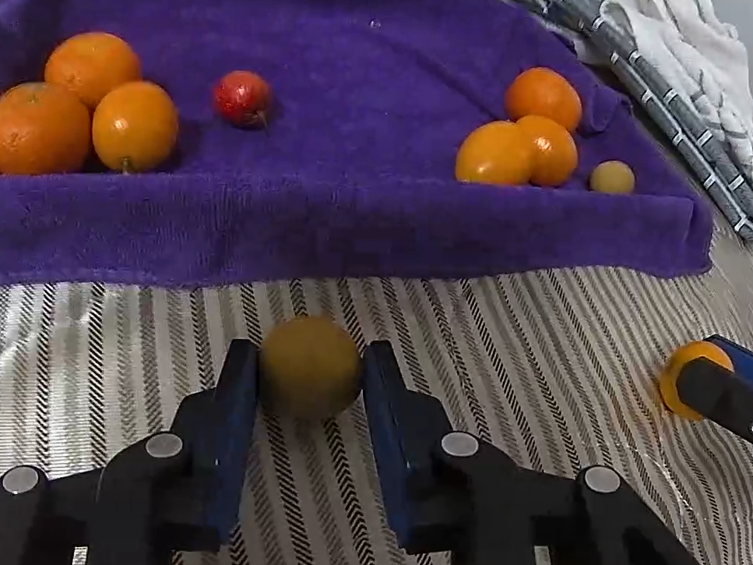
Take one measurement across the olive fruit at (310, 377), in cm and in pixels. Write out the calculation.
Physical size ≈ 2.7 cm
Endpoints: (310, 315), (310, 420)
Apparent size = 420 − 315 = 105 px
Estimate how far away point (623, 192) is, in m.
0.203
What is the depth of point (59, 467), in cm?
10.1
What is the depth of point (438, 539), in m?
0.065
